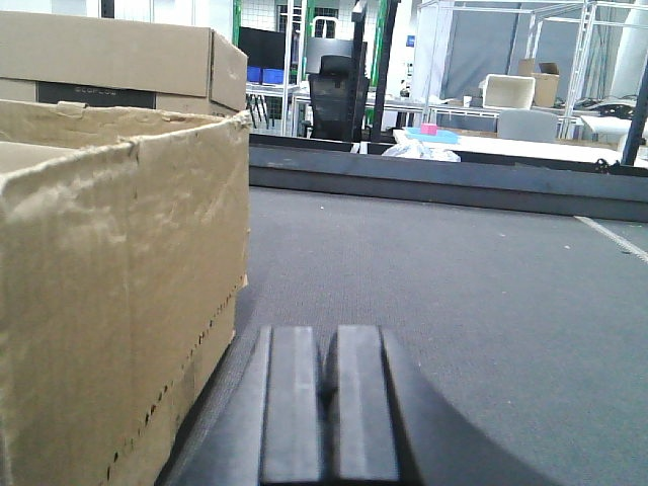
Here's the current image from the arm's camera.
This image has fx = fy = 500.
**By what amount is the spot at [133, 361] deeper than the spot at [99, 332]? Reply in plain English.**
Something like 3.2 centimeters.

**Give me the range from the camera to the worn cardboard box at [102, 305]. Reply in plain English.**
Depth: 17.7 centimeters.

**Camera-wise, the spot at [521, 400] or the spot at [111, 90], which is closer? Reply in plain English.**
The nearer one is the spot at [521, 400].

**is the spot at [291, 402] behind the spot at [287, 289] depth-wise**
no

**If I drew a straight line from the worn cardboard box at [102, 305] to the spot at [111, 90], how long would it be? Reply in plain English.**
I get 89.4 centimeters.

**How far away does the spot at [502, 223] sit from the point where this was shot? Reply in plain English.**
86.1 centimeters from the camera.

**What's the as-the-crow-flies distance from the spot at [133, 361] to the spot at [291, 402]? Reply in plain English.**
Around 15.0 centimeters, point to point.

